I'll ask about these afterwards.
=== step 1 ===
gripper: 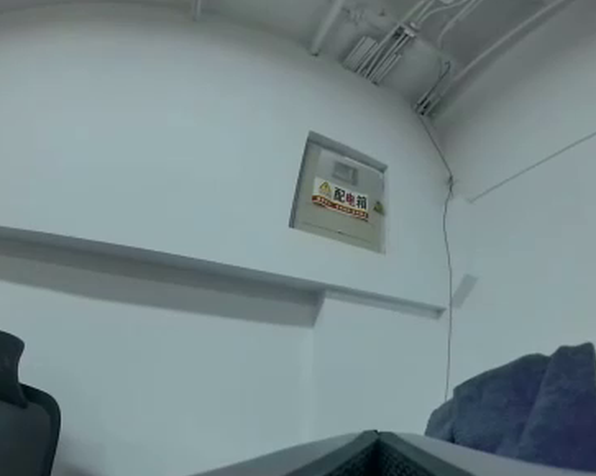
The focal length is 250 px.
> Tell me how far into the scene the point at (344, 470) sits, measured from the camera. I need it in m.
0.06m
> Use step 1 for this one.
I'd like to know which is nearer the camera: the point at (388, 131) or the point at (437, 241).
the point at (437, 241)
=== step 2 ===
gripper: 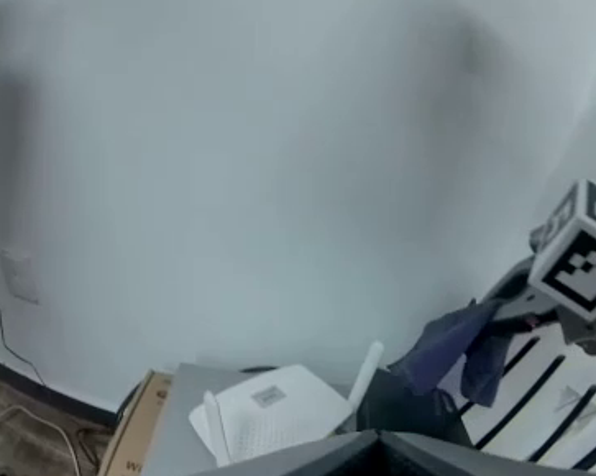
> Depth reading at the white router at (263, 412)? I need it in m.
0.24m
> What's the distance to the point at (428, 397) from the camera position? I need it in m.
0.30m
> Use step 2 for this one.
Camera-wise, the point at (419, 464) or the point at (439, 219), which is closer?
the point at (419, 464)
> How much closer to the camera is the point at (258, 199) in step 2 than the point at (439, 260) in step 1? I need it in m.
0.87m
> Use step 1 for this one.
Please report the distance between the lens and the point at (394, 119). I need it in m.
1.68m
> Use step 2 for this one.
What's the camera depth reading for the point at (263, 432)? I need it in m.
0.22m
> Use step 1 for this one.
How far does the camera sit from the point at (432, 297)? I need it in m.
1.08m
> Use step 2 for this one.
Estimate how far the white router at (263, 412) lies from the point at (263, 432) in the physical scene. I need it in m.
0.03m
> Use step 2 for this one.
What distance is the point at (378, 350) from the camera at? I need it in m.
0.28m
